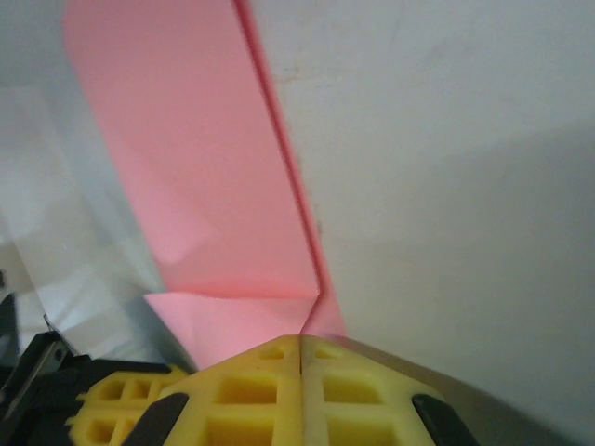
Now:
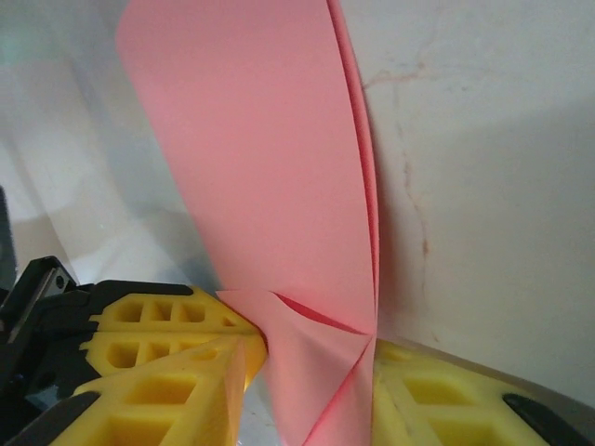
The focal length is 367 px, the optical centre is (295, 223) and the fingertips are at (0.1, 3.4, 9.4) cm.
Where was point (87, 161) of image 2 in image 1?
[53, 181]
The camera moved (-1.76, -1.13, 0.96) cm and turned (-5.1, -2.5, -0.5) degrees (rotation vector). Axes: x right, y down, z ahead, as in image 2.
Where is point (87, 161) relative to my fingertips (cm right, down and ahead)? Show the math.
Same point in image 1: (53, 181)
Lens distortion: small, but the shift is too small to rely on once the turn is undone
Depth by eye ~ 26.0 cm
Right of the camera ~ -14.9 cm
Down from the camera ~ -4.4 cm
Offset = (right, down, depth) - fingertips = (-14.9, -4.4, 26.0) - (0.1, 3.4, 9.4) = (-15.0, -7.8, 16.6) cm
Would the fingertips close on that exact spot? no
